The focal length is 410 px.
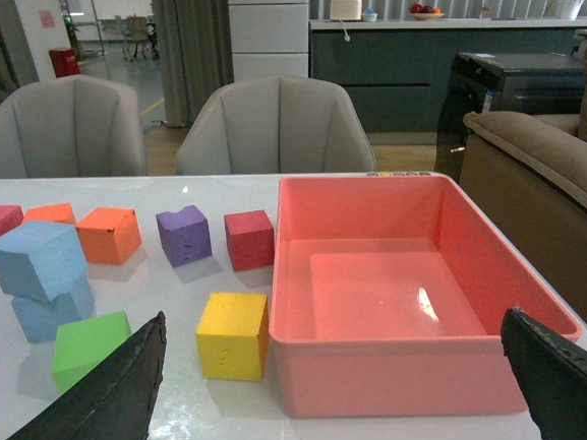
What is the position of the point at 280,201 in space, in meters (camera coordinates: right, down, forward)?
(-0.017, -0.023, 0.518)

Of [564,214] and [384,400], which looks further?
[564,214]

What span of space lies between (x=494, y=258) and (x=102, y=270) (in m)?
0.513

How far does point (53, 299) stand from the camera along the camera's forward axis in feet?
1.386

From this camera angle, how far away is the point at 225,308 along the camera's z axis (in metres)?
0.400

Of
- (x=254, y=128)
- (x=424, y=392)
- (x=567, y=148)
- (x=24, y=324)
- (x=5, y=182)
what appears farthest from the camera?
(x=567, y=148)

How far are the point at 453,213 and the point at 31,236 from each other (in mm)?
516

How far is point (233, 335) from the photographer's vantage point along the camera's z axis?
370 millimetres

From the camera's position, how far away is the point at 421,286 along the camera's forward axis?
20.98 inches

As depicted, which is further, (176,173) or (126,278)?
(176,173)

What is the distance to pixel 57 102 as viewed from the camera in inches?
41.26

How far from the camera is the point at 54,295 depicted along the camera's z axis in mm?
417

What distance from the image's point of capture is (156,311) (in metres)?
0.496

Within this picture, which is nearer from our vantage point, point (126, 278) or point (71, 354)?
point (71, 354)

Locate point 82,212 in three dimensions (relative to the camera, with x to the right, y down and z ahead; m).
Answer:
(-0.390, -0.013, 0.738)

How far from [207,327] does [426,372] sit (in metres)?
0.198

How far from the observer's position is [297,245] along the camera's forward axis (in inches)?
24.52

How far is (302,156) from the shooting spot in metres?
1.074

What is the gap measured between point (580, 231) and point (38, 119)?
1.457 metres

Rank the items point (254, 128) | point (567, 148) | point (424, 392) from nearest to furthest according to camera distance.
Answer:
point (424, 392), point (254, 128), point (567, 148)

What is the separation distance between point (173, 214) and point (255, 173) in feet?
1.738

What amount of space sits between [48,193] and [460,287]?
790 mm

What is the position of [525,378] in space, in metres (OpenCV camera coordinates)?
(0.052, 0.036, 0.090)
